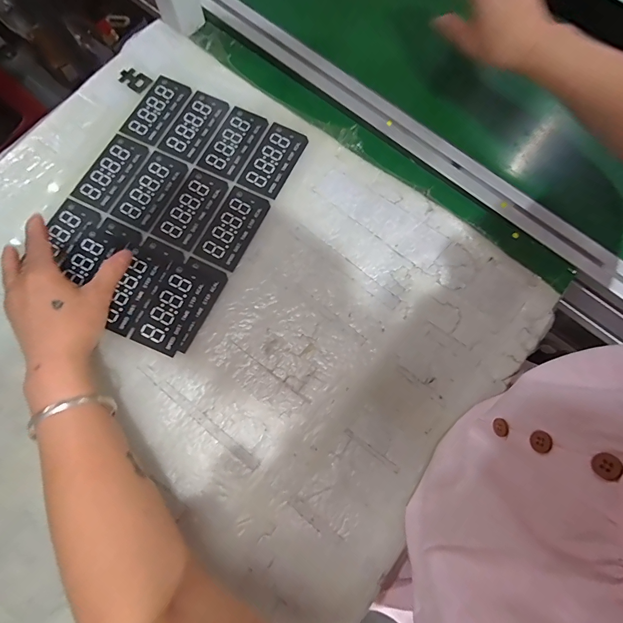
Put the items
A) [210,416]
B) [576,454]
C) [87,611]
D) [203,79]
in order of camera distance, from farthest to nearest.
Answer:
[203,79] > [210,416] > [87,611] > [576,454]

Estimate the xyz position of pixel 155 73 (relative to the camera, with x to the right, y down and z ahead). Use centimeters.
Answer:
(-19.3, -29.5, 43.8)

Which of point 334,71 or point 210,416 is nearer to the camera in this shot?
point 210,416

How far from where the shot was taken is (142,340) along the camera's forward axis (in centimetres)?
35.3

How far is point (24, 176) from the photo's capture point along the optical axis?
400 mm

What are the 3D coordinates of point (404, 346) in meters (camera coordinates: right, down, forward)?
(0.093, 0.035, 0.355)

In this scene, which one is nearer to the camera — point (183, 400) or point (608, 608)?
point (608, 608)

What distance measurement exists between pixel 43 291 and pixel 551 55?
50.8 cm

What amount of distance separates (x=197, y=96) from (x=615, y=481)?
0.507m

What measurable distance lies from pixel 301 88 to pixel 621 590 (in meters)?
0.514

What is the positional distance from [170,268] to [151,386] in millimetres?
121

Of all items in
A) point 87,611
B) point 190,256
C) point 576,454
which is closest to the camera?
point 576,454

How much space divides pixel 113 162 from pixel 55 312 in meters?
0.213

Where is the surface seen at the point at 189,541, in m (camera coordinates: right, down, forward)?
(-0.106, 0.201, 0.309)

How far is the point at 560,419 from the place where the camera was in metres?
0.191

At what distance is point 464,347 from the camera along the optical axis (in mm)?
353

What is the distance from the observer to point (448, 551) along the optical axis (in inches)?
7.54

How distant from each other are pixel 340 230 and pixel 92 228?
27.0 centimetres

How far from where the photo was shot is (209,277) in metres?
0.370

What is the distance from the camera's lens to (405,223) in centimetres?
39.2

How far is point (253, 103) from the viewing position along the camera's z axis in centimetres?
42.9

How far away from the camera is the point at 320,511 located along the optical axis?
1.046 ft

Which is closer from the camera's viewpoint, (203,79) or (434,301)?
(434,301)
